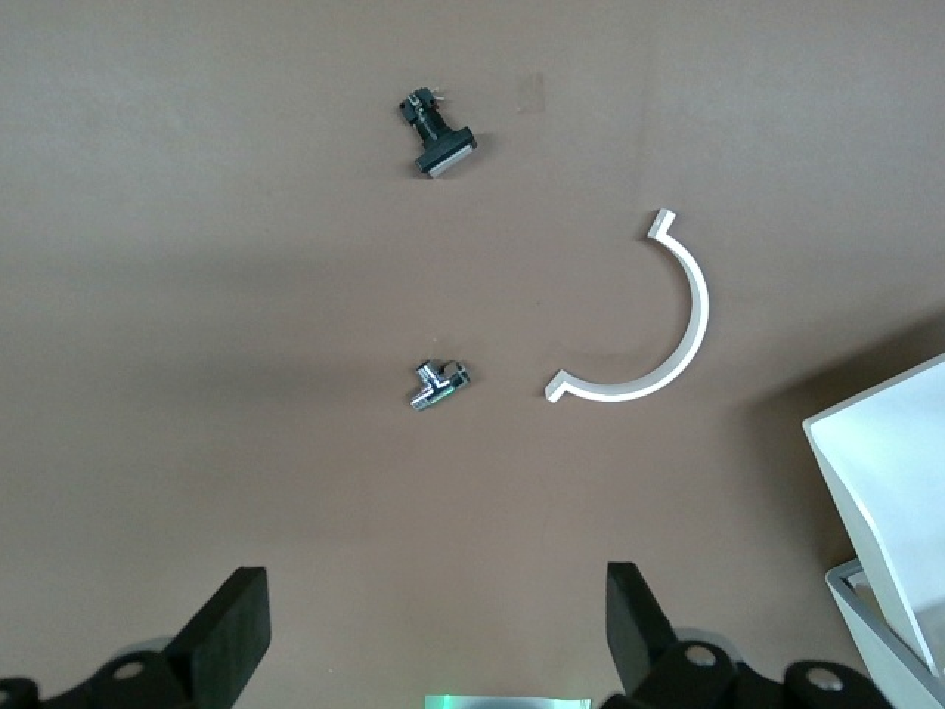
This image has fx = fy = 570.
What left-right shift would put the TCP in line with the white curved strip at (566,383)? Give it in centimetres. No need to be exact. right by 9 cm
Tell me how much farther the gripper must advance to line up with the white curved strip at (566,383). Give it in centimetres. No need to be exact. 36 cm
